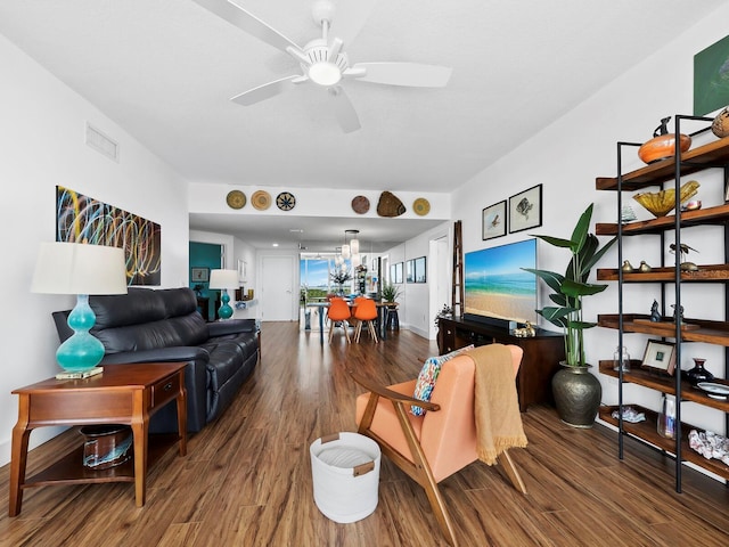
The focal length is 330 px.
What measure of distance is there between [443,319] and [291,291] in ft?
19.2

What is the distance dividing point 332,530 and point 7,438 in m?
2.13

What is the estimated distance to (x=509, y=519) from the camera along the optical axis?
1537mm

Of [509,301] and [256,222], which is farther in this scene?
[256,222]

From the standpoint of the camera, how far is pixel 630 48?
2102mm

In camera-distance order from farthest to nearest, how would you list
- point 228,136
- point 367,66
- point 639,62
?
point 228,136, point 639,62, point 367,66

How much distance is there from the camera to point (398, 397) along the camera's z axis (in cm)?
150

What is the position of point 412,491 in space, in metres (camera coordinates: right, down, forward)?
(0.26, 1.15, 1.74)

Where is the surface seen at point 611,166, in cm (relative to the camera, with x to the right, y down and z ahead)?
(187, -81, 250)

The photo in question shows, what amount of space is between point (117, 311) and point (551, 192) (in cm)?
389

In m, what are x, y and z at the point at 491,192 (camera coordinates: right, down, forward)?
(1.63, -1.05, 4.23)

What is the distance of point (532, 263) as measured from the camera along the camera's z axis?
10.6ft

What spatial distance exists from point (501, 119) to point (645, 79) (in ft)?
3.37

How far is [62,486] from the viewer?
1779 mm

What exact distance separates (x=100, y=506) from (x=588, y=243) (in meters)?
3.44

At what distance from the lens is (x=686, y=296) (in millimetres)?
1999

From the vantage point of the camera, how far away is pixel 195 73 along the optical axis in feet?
7.71

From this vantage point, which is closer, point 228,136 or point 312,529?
point 312,529

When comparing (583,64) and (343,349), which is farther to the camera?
(343,349)

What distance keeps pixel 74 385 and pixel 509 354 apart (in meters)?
2.11

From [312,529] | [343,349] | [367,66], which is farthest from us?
[343,349]

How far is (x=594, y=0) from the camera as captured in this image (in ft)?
5.66

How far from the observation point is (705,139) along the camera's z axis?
1.88 meters
